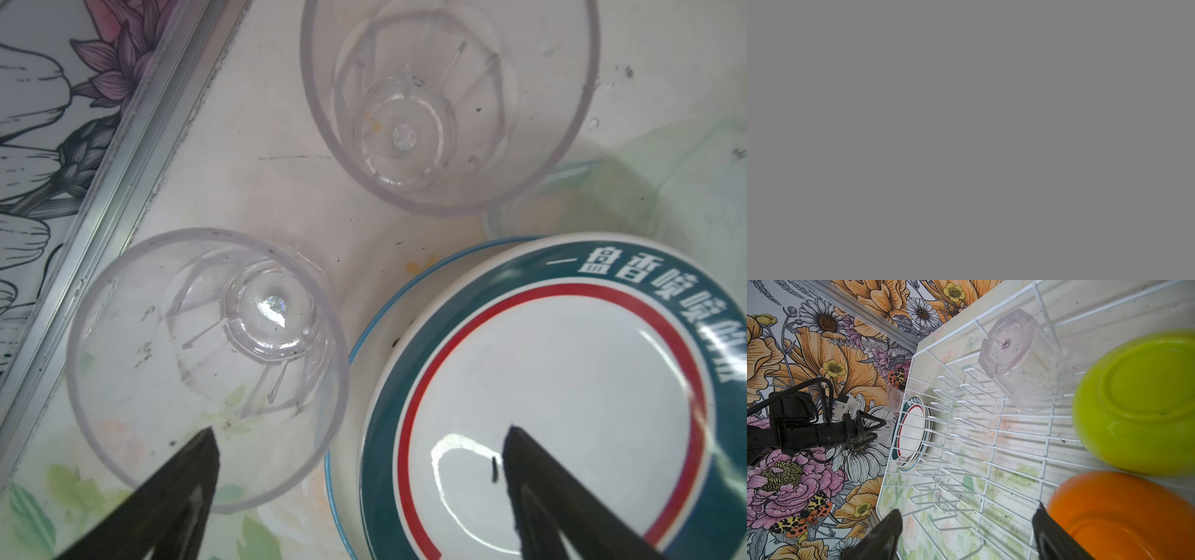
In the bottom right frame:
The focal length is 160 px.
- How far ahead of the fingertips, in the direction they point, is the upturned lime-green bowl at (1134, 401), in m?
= 0.039
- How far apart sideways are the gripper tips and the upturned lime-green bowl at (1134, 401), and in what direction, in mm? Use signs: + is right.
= 115
